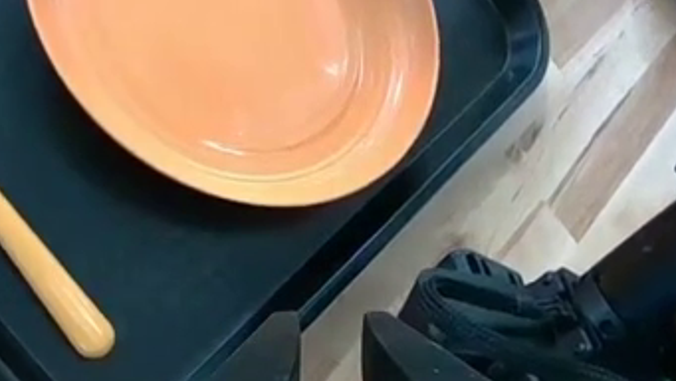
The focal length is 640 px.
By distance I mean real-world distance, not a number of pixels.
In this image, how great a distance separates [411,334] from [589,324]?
0.653 ft

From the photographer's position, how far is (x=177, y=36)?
368 millimetres

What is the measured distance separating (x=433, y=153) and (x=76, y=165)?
0.229m

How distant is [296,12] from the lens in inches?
16.31

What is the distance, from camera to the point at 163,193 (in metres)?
0.342

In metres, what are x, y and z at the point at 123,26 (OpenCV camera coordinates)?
(-0.119, -0.091, 0.352)

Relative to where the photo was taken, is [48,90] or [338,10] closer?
[48,90]

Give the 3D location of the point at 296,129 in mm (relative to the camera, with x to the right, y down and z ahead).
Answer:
(-26, -36, 390)

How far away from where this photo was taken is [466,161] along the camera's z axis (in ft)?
1.441

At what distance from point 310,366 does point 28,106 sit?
0.206 m

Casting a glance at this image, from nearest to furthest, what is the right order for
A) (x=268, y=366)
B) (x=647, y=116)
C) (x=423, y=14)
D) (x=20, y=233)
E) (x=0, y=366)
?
(x=268, y=366), (x=0, y=366), (x=20, y=233), (x=423, y=14), (x=647, y=116)

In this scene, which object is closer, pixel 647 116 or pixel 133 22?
pixel 133 22

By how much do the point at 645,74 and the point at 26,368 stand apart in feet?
1.807

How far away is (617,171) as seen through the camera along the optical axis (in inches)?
21.31

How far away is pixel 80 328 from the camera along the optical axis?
0.293 metres

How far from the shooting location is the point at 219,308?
33.9 centimetres

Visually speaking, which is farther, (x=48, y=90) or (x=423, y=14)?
(x=423, y=14)

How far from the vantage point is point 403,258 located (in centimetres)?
41.2

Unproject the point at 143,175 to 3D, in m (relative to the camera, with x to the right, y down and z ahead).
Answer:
(-0.105, -0.008, 0.339)

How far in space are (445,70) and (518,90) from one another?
2.12 inches

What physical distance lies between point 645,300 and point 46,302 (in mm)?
260

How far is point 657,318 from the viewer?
259 mm

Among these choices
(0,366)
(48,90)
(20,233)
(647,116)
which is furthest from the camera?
(647,116)
